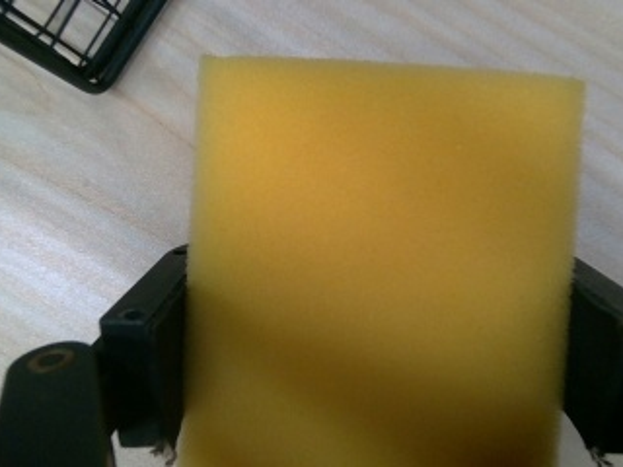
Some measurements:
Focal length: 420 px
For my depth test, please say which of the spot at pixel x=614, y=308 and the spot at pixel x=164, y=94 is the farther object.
The spot at pixel x=164, y=94
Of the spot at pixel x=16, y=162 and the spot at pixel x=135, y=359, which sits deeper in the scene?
The spot at pixel x=16, y=162
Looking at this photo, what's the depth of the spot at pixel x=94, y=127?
About 107 millimeters
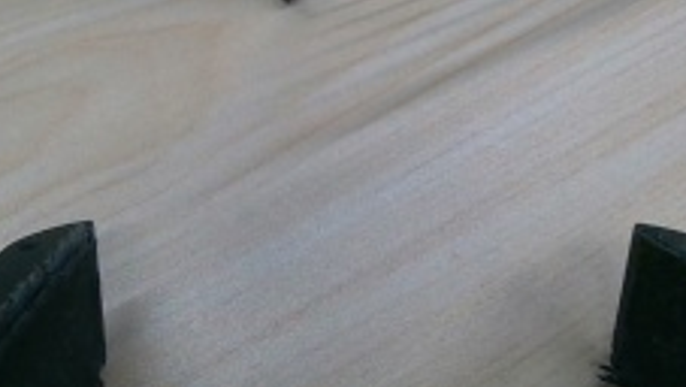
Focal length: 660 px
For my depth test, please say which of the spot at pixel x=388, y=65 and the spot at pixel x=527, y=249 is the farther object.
The spot at pixel x=388, y=65
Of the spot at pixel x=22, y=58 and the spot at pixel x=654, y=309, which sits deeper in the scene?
The spot at pixel x=22, y=58
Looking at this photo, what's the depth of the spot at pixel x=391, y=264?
About 158 millimeters
